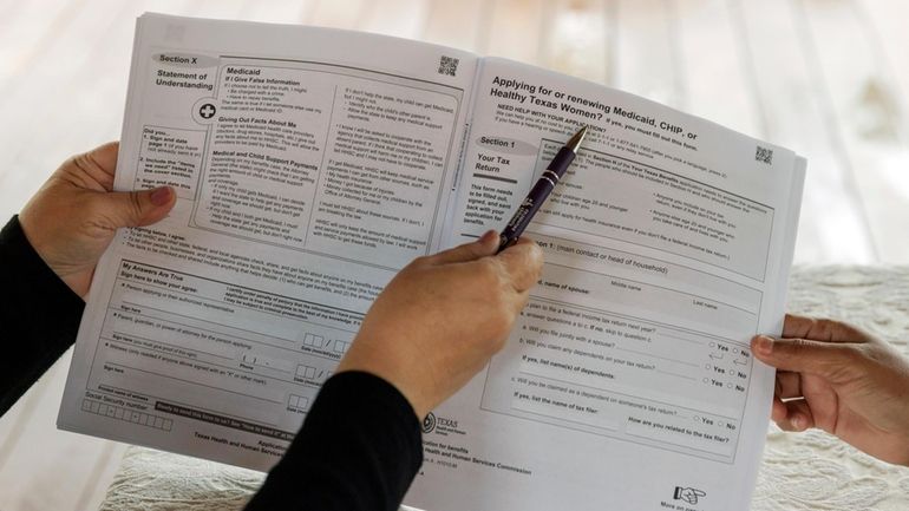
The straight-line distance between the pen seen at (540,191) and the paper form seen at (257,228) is 7.2 inches.
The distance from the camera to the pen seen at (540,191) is 31.8 inches.
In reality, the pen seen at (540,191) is 0.4 inches wide.
